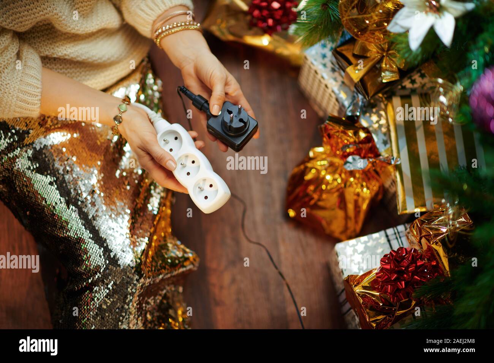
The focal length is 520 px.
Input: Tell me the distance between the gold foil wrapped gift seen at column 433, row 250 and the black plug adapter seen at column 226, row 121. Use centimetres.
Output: 38.2 cm
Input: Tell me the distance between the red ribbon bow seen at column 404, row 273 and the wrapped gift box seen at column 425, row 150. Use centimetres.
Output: 25.5 cm
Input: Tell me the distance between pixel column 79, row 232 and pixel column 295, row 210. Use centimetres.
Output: 45.5 cm
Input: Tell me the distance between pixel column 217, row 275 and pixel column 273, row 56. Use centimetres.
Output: 53.2 cm
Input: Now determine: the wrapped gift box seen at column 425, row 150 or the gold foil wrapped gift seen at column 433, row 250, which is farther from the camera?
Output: The wrapped gift box
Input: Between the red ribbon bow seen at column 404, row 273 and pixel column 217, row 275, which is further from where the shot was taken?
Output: Pixel column 217, row 275
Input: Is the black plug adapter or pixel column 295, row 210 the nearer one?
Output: The black plug adapter
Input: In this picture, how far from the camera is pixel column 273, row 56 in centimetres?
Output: 124.2 cm
